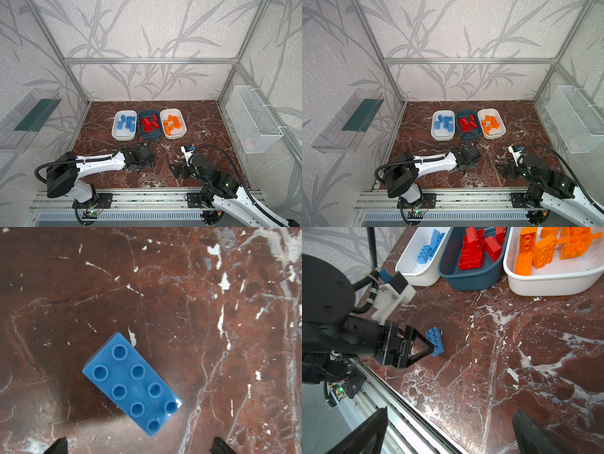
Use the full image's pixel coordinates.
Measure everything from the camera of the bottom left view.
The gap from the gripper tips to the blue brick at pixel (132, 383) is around 3.5 centimetres.
